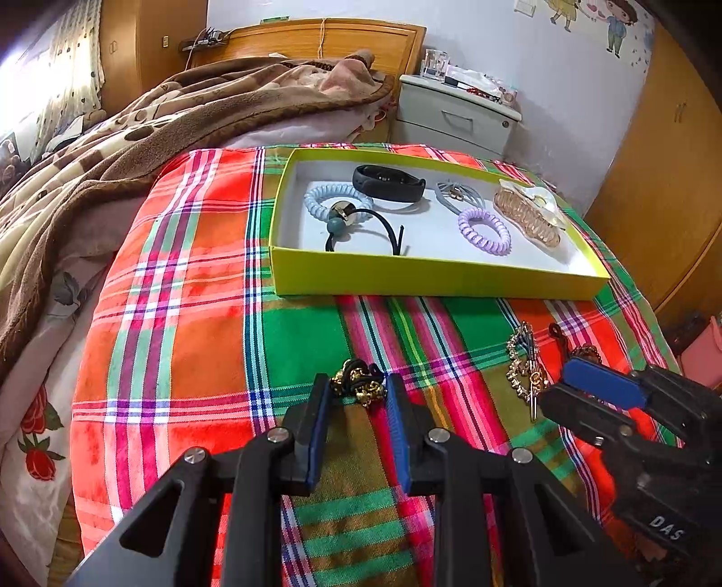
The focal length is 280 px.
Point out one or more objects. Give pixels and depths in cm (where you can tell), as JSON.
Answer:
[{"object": "grey tie", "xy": [458, 197]}, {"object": "bead", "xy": [361, 225], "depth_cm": 19.8}, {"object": "yellow-green tray", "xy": [432, 277], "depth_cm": 15.0}, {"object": "plaid blanket", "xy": [189, 281], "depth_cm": 15.0}, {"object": "black band", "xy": [388, 183]}, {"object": "lilac coil tie", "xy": [486, 231]}]

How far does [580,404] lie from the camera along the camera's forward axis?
88mm

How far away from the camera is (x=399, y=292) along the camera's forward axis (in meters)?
0.159

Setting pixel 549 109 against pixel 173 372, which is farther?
pixel 549 109

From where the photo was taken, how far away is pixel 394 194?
206 millimetres

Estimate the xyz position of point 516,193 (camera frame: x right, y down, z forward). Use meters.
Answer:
(0.156, -0.114, 0.222)

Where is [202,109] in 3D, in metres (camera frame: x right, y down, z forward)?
(-0.269, -0.350, 0.331)

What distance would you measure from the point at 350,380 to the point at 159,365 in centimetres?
9.9

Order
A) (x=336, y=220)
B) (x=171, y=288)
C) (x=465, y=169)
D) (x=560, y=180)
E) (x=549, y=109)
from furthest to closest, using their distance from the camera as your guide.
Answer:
(x=560, y=180) > (x=549, y=109) > (x=465, y=169) > (x=336, y=220) > (x=171, y=288)

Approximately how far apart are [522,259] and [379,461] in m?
0.200

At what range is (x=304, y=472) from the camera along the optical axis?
67mm

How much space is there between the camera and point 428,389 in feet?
0.430

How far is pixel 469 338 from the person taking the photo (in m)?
0.153

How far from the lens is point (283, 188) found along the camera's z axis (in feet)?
0.579

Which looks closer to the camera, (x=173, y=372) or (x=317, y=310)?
(x=173, y=372)

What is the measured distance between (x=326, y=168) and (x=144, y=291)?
185 mm

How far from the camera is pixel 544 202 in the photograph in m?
0.224

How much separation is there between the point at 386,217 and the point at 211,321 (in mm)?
148
